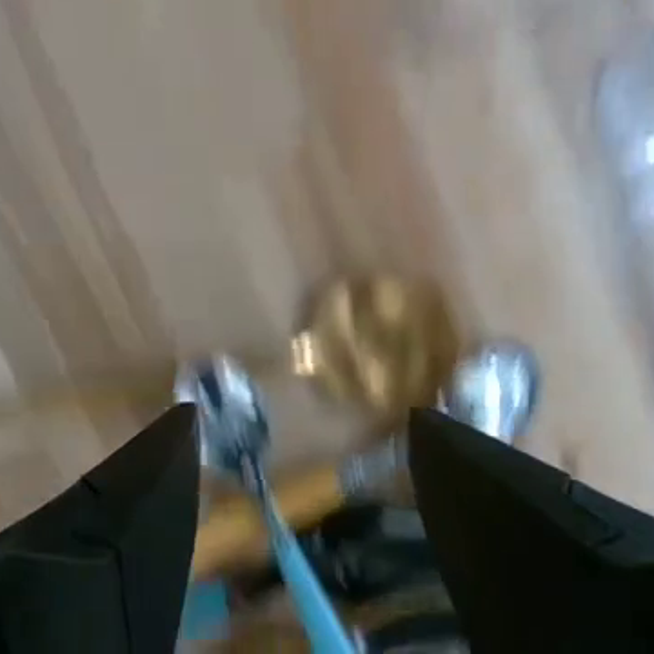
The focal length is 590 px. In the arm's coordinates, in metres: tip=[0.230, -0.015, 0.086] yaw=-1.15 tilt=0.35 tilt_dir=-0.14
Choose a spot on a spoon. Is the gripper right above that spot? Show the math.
Spoon: pixel (213, 384)
Where the gripper would land: (240, 358)
Gap right in the image ≈ -0.010 m
Gap up in the image ≈ -0.009 m
Image right, in the arm's axes = (cos(yaw), sin(yaw)) = (cos(-1.15), sin(-1.15)) = (0.408, -0.913)
Image up, in the arm's axes = (-sin(yaw), cos(yaw)) = (0.913, 0.408)
Move = gap right × image right + gap up × image up = -0.010 × (0.408, -0.913) + (-0.009) × (0.913, 0.408) = (-0.012, 0.005) m
Target = tip + move = (0.230, -0.015) + (-0.012, 0.005) = (0.218, -0.010) m
Distance to move = √((-0.012)² + 0.005²) = 0.013 m
Lined up (within 0.02 m)? 0.013 < 0.02, so yes
